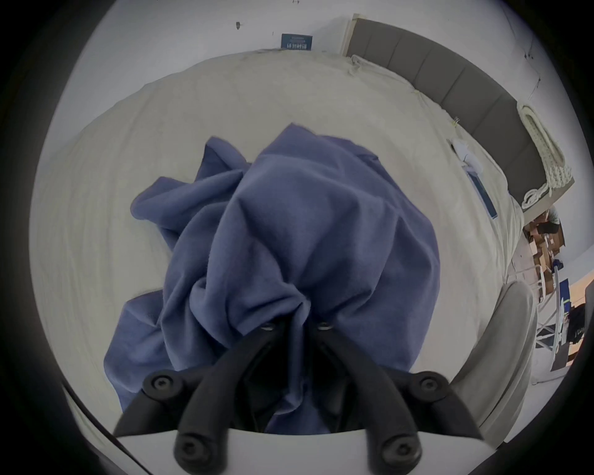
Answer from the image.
distance camera pixel column 235, row 264
[A] 0.189 meters
[B] 0.088 meters
[C] 0.278 meters
[D] 0.129 meters
Answer: [B] 0.088 meters
Determine the distance from pixel column 428, row 112 to pixel column 335, row 258.
[A] 0.366 meters
[B] 0.127 meters
[C] 0.216 meters
[D] 0.621 meters
Answer: [D] 0.621 meters
Work out how far pixel column 273, row 84 is from the camera's viewpoint.
[A] 0.279 meters
[B] 0.041 meters
[C] 0.077 meters
[D] 0.147 meters
Answer: [A] 0.279 meters
Can you estimate how far pixel column 273, row 84 is from pixel column 235, row 264?
[A] 0.045 meters
[B] 0.191 meters
[C] 0.093 meters
[D] 0.394 meters
Answer: [D] 0.394 meters
how far pixel column 252, row 89 from pixel column 275, row 324
[A] 0.851 meters
[B] 0.390 meters
[C] 0.179 meters
[D] 1.855 meters
Answer: [B] 0.390 meters
Say the depth of pixel column 428, row 112.
[A] 0.085 meters
[B] 0.174 meters
[C] 0.354 meters
Answer: [C] 0.354 meters
Distance of pixel column 252, row 89 from the lens?
[A] 0.259 meters
[B] 0.141 meters
Answer: [A] 0.259 meters
